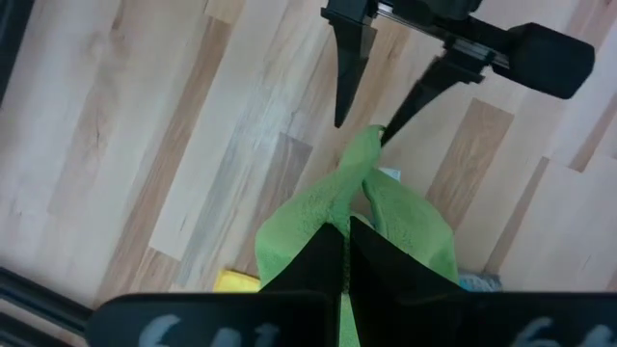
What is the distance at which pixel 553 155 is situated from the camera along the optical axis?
0.319m

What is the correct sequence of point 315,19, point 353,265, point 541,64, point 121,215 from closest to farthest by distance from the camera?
point 353,265
point 541,64
point 315,19
point 121,215

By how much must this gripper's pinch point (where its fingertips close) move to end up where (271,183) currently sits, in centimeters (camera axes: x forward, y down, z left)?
(23.7, -1.1, 5.4)

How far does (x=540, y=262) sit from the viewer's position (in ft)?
1.078

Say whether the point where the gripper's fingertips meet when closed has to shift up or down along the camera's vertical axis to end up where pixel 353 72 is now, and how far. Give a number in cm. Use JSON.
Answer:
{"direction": "up", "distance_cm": 8.9}

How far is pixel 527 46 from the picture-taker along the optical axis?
15.9 centimetres

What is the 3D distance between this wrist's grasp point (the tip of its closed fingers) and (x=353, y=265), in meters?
0.024

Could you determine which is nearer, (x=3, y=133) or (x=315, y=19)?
(x=315, y=19)

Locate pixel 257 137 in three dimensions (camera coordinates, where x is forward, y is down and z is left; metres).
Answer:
(0.344, -0.043, 0.059)

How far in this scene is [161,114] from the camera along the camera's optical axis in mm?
351

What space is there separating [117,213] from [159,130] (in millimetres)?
112

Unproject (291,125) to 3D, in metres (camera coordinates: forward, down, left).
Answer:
(0.340, -0.055, 0.021)

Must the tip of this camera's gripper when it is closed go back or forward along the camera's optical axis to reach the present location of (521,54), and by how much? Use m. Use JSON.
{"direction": "forward", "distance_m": 0.052}

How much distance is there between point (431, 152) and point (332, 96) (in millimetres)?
121

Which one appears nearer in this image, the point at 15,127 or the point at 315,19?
the point at 315,19

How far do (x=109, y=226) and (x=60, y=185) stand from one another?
0.077 metres

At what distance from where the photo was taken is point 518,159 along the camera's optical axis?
0.322 meters

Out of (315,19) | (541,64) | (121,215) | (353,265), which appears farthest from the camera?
(121,215)

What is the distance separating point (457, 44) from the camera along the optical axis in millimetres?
182

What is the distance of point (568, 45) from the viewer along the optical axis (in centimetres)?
15.4

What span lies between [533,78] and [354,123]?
18.5 cm

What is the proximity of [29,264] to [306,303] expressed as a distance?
0.498 meters

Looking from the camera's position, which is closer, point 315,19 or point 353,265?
point 353,265

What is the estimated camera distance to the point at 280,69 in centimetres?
33.6

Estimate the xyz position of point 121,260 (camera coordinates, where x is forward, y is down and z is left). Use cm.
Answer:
(36.9, 10.0, 22.6)

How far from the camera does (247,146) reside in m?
0.346

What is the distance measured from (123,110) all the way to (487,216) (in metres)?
0.419
